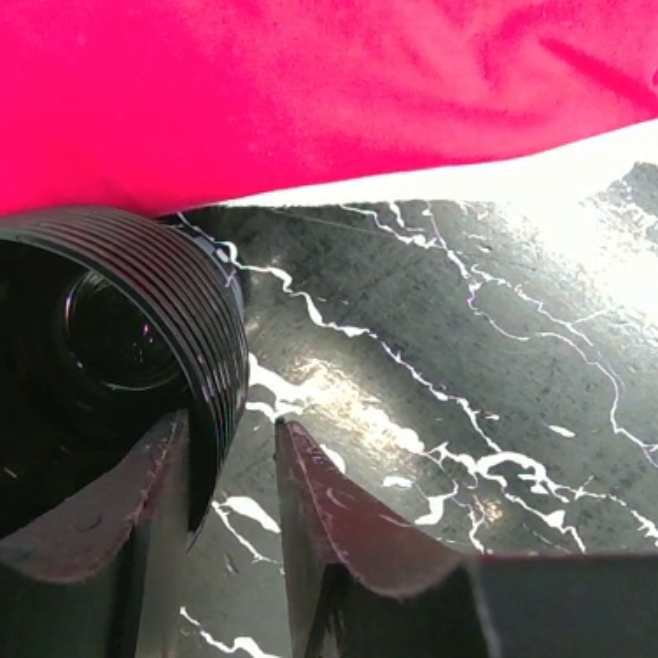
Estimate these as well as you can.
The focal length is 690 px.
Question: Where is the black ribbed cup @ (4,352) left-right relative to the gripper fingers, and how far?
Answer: Left by 7.4 cm.

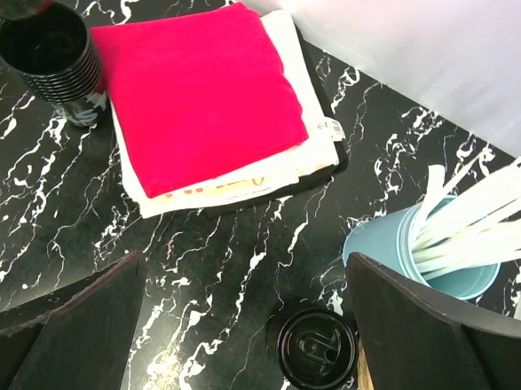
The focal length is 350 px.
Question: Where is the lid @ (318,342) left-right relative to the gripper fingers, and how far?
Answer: Right by 7.9 cm.

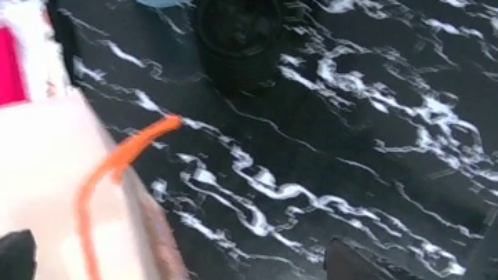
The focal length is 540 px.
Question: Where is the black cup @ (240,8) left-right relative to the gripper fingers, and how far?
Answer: Right by 5.4 cm.

